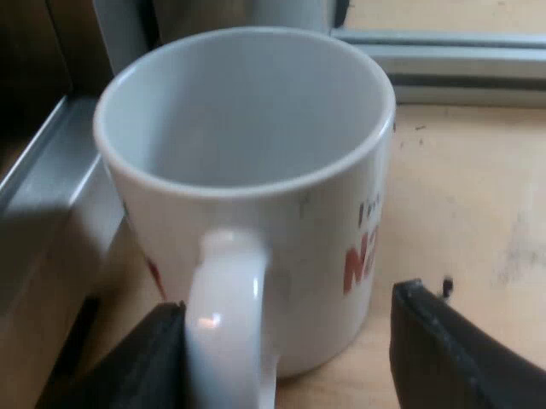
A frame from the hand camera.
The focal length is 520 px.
(1) So how far away from us is the mug at (256, 145) in this picture (centimeters)? Use a full sentence.
Solution: Seen from the camera, the mug at (256, 145) lies at a depth of 19 cm.
(2) Which sits further from the lens, the point at (320, 327) or the handle at (223, 315)? Use a full sentence.
Solution: Of the handle at (223, 315) and the point at (320, 327), the more remote from the camera is the point at (320, 327).
(3) How much extra depth does the point at (108, 338) have over the point at (342, 127) (centimeters)? Use a full sentence.
Solution: With the point at (342, 127) set to zero depth, the point at (108, 338) sits at 3 cm.
(4) Quick one: depth of the point at (243, 237) (centimeters)? Use a full sentence.
Solution: The image puts the point at (243, 237) at a depth of 12 cm.
(5) Find the real distance, not the image one, between the point at (89, 281) and the handle at (223, 315). Report lengths in centimeters. Use a full sentence.
Solution: In the real scene, the point at (89, 281) and the handle at (223, 315) are separated by 10 cm, point to point.
(6) From the point at (320, 327), how far is the mug at (256, 145) (centimeters)? Use a full sentence.
Solution: The distance separating the point at (320, 327) and the mug at (256, 145) is roughly 7 cm.
(7) How much farther into the scene does the point at (432, 182) lie than the point at (89, 281) (centimeters)? Use a full sentence.
Solution: The distance from the camera to the point at (432, 182) minus the distance to the point at (89, 281) comes out to 6 cm.
(8) The point at (185, 82) — depth (centimeters)? Use a full sentence.
Solution: The point at (185, 82) has a depth from the camera of 17 cm.
